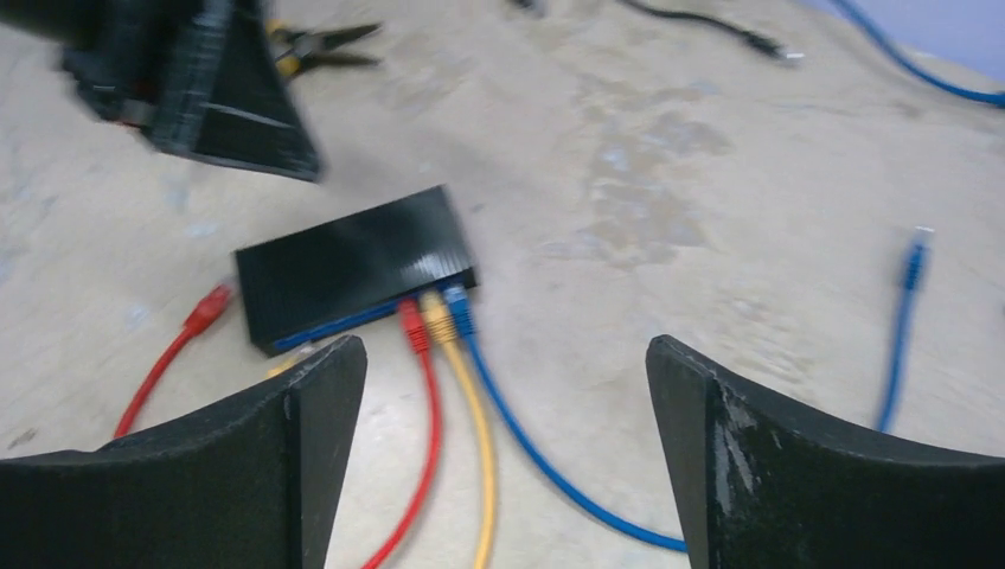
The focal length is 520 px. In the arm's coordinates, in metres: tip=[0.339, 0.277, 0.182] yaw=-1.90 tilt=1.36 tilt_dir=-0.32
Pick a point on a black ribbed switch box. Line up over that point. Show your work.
Black ribbed switch box: at (330, 275)
Where the gripper would land: (514, 488)
Error right in the picture ≈ -0.110 m
Error up in the picture ≈ 0.116 m
Picture right, in the arm's axes = (cos(yaw), sin(yaw)) = (cos(-1.90), sin(-1.90)) = (-0.323, -0.946)
Picture up, in the arm's axes = (-sin(yaw), cos(yaw)) = (0.946, -0.323)
Move = error right × picture right + error up × picture up = -0.110 × (-0.323, -0.946) + 0.116 × (0.946, -0.323) = (0.145, 0.067) m
Target = tip + move = (0.339, 0.277) + (0.145, 0.067) = (0.484, 0.344) m
Length of the move = √(0.145² + 0.067²) = 0.160 m
Lined up before the move (within 0.02 m)? 0.160 ≥ 0.02, so no
